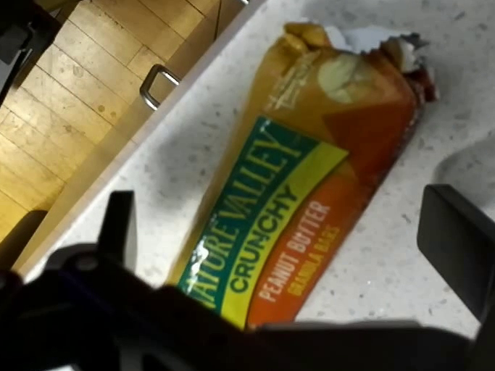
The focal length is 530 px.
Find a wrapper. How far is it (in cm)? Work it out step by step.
Location: (333, 111)
Edges: (237, 124), (367, 205)
Size in pixels = √((367 - 237)² + (205 - 124)²) = 153 px
Actual size ≈ 4.0 cm
Distance = focal length × actual size / size in pixels = 530 × 4.0 / 153 = 13.9 cm
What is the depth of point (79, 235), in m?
0.181
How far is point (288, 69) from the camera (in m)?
0.135
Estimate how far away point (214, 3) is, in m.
1.002
